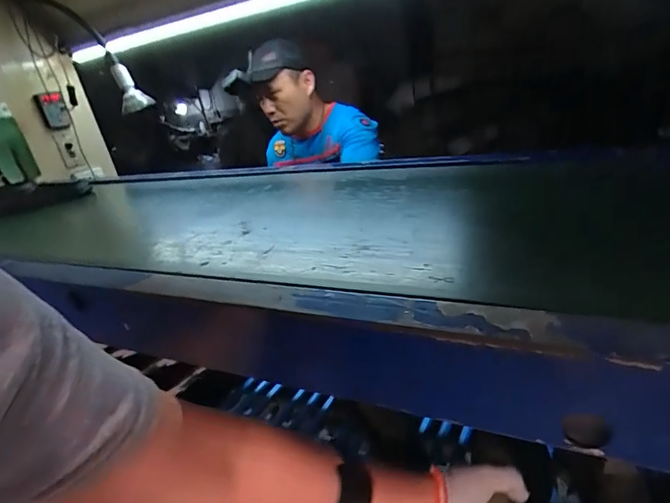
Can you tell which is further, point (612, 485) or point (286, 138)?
point (286, 138)

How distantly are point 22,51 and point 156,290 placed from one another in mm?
1297

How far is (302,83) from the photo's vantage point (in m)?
1.170

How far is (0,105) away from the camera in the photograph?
1286 mm

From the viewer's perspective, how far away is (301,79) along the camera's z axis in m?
1.166

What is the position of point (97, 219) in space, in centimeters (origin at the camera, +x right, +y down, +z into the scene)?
(-56.4, -7.8, 108.6)

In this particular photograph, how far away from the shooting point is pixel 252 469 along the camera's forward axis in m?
0.350

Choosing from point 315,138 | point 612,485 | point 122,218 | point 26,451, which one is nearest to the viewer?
point 26,451

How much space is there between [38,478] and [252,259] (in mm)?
261

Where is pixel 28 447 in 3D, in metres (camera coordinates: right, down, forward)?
(-0.142, 0.092, 0.216)

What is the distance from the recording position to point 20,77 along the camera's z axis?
133.6cm

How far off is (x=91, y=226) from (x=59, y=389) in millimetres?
976

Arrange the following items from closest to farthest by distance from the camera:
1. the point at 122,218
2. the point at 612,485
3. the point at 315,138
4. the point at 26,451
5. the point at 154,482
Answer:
1. the point at 26,451
2. the point at 154,482
3. the point at 612,485
4. the point at 122,218
5. the point at 315,138

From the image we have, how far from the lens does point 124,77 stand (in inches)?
47.67

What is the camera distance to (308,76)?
1.152 m

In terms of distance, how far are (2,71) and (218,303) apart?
1.428 m

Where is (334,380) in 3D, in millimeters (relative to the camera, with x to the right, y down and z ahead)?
(1, 103, 339)

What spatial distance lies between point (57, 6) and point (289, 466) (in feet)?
4.475

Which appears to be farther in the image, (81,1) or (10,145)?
(10,145)

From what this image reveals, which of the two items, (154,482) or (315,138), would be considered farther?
(315,138)

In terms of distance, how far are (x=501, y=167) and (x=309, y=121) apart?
694 millimetres

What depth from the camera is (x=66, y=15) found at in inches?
46.81

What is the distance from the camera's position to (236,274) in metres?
0.415
